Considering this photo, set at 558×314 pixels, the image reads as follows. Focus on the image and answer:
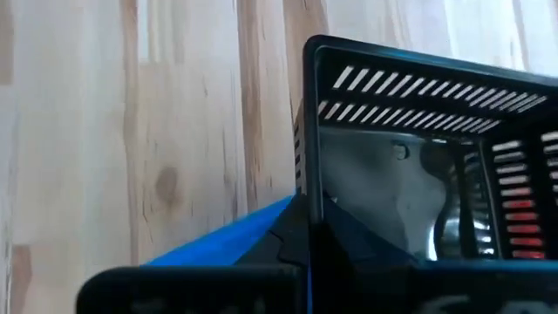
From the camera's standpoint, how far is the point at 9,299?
0.676ft

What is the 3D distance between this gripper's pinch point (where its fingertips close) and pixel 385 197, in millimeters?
91

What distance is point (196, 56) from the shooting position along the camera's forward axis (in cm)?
25.5

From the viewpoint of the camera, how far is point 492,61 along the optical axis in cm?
30.6

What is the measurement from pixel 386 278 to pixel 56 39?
30.7 cm

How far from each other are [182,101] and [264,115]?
7.3 cm

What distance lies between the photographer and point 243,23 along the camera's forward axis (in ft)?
0.874

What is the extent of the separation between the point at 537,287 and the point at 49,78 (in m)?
0.310

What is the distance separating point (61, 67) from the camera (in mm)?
234

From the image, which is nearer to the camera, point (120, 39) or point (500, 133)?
point (500, 133)

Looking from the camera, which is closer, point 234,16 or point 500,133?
point 500,133

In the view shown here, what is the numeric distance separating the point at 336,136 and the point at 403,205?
63 millimetres

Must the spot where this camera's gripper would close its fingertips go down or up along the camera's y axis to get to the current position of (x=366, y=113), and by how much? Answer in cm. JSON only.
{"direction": "up", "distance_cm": 4.6}

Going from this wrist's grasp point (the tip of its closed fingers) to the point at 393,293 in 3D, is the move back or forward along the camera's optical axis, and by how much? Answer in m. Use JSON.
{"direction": "back", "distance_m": 0.065}

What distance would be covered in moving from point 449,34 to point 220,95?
0.252 meters

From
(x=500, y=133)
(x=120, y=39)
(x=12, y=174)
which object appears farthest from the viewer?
(x=120, y=39)

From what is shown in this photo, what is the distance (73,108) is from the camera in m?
0.231

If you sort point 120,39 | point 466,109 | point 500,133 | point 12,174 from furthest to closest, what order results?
point 120,39, point 12,174, point 500,133, point 466,109

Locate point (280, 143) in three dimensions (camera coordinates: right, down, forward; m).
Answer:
(-0.003, -0.014, 0.257)

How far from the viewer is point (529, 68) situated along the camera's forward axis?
0.314 metres

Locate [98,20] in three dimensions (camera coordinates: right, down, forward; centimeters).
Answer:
(-16.2, -12.1, 24.4)

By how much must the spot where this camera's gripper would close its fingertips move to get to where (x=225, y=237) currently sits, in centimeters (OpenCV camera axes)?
(-4.8, 3.2, 7.3)

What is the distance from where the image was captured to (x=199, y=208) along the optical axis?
237 millimetres

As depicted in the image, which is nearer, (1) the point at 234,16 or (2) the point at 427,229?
(2) the point at 427,229

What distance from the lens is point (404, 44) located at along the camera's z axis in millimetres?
291

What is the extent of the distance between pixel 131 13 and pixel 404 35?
265 mm

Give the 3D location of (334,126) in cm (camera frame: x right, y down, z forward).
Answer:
(3.2, -2.1, 18.0)
